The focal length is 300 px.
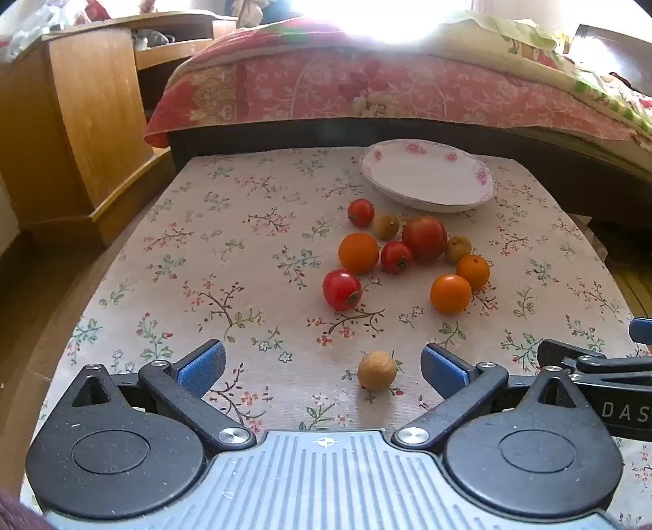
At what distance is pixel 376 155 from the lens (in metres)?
0.392

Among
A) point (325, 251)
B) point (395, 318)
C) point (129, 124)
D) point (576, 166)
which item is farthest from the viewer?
point (129, 124)

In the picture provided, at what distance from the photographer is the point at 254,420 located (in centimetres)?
17.5

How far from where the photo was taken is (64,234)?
0.649 m

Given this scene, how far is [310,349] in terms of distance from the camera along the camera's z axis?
0.215m

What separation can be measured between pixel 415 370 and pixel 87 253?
91.4cm

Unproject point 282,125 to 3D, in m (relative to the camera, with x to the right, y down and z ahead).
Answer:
(-0.068, -0.236, 0.437)

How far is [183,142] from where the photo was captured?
0.445 metres

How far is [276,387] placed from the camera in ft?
0.633

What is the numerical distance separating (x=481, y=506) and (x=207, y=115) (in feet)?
1.729

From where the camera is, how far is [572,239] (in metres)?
0.295

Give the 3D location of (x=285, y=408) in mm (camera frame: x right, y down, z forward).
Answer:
(-25, 86, 182)

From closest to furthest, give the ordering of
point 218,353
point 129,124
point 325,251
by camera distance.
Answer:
point 218,353 < point 325,251 < point 129,124

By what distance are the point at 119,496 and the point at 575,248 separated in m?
0.434

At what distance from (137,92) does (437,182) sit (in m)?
0.907

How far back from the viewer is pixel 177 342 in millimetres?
214

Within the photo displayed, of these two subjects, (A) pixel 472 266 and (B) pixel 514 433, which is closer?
(B) pixel 514 433

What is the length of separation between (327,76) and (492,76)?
28.4cm

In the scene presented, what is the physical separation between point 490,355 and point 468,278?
0.070 metres

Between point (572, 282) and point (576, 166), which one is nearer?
point (572, 282)

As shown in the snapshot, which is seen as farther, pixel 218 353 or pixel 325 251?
pixel 325 251

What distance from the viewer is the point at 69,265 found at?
65.6 centimetres

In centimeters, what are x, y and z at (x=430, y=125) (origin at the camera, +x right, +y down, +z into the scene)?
(17.0, -24.0, 42.8)
